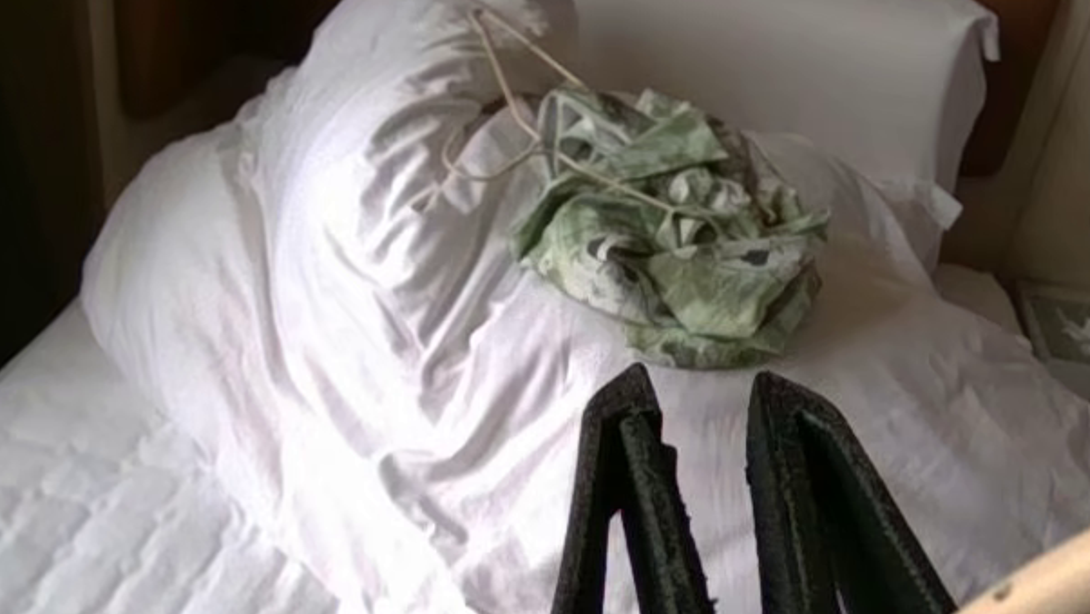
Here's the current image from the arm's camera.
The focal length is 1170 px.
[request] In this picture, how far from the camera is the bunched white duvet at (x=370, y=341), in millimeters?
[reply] 986mm.
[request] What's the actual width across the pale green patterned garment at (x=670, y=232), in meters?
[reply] 0.288m.
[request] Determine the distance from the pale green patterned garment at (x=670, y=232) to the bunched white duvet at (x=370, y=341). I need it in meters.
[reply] 0.268m.
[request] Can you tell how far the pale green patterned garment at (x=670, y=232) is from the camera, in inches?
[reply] 37.4in.
